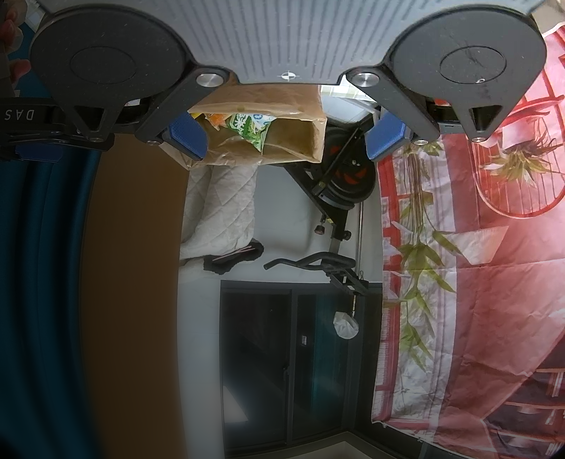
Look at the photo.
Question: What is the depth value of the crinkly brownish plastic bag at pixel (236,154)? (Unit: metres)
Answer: 0.55 meters

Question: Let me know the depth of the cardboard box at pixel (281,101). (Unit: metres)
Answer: 0.35 meters

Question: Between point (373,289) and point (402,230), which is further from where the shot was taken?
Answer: Point (373,289)

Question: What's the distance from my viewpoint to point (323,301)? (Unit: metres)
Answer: 1.76 meters

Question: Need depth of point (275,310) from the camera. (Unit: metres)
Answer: 1.59 meters

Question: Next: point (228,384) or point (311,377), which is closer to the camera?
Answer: Point (228,384)

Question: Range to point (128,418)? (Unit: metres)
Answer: 0.53 meters

